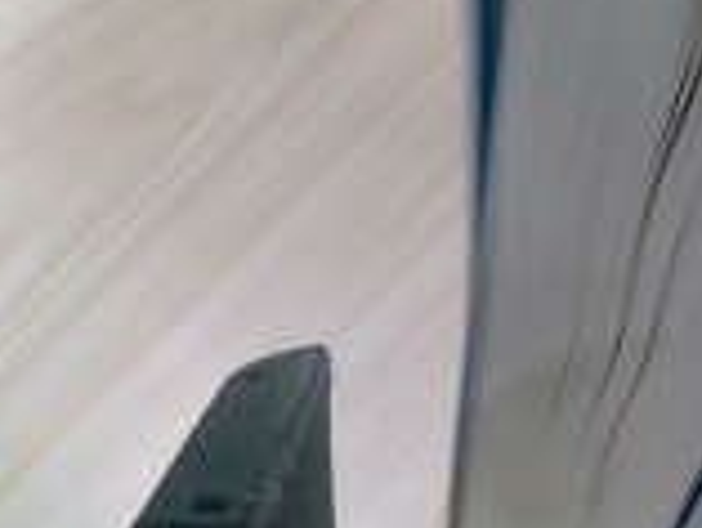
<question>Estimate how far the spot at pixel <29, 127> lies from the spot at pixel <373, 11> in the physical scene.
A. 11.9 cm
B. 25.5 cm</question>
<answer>A.</answer>
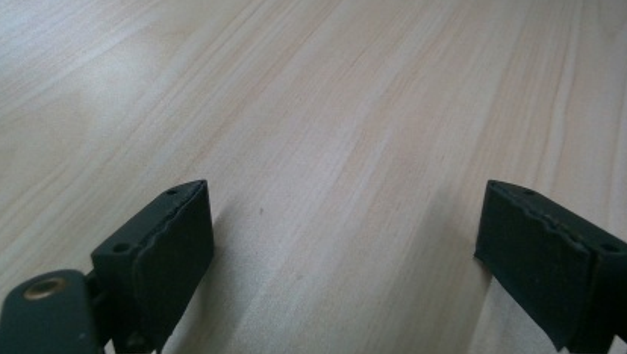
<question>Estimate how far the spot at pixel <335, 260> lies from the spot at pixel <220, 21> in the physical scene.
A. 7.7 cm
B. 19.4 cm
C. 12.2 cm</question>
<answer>C.</answer>
